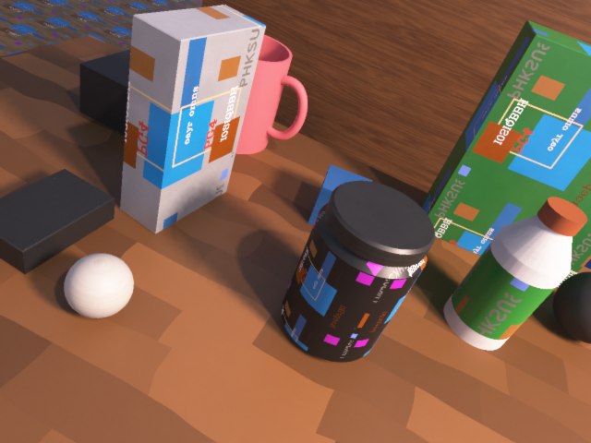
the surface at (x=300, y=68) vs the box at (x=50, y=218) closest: box at (x=50, y=218)
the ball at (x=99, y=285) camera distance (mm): 290
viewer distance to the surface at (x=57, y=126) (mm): 466
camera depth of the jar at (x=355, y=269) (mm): 281
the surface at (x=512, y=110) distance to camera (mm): 415
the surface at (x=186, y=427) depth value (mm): 276
